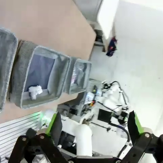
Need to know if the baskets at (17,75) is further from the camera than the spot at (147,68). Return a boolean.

false

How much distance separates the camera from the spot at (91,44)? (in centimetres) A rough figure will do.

It's roughly 102 centimetres from the lens.

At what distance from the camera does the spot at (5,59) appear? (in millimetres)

Around 279 millimetres.

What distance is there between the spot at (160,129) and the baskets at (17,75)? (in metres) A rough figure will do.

About 3.39 metres, straight-line.

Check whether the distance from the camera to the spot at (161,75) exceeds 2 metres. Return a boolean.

true

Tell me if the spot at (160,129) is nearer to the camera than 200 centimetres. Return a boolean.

false

